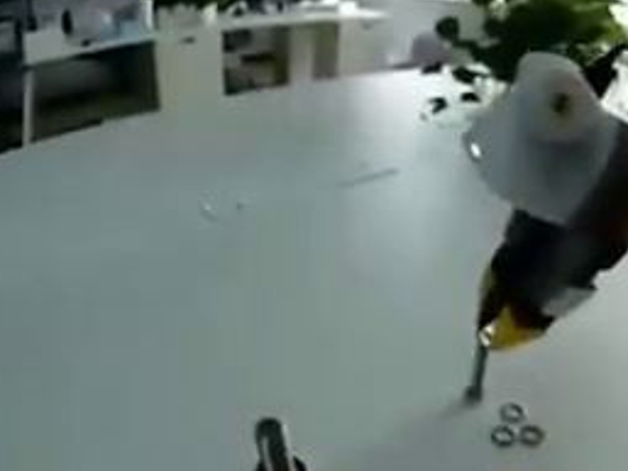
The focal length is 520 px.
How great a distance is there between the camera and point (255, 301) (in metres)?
0.507

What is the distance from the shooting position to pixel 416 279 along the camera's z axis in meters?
0.529

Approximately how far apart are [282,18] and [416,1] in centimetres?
118.9

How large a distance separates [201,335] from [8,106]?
5.275 metres

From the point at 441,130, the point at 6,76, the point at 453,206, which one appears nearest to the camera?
the point at 453,206

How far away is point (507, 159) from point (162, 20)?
11.371ft

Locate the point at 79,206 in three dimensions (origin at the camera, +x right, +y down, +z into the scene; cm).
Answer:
(-35.7, -4.6, 72.7)

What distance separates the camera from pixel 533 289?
288 millimetres

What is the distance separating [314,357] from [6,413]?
285mm

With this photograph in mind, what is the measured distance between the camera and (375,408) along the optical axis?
1.240 feet

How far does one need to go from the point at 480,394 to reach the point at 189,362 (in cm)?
24.5

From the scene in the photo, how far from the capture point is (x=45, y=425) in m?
0.367

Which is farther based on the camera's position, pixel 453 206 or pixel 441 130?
pixel 441 130

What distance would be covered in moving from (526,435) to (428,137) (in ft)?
2.224

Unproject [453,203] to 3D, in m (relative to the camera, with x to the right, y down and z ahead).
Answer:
(0.187, -0.044, 0.682)

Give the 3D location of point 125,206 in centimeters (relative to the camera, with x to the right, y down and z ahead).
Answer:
(-27.4, -4.4, 71.7)

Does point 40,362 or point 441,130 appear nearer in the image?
point 40,362

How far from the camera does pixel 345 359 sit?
42.7 centimetres

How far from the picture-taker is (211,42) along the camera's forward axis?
2.929m

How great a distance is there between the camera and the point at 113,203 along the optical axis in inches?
28.49

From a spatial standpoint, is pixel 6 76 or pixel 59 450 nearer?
pixel 59 450

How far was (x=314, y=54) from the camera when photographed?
3707 millimetres

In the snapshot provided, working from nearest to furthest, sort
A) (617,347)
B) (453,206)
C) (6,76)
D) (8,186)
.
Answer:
(617,347) → (453,206) → (8,186) → (6,76)
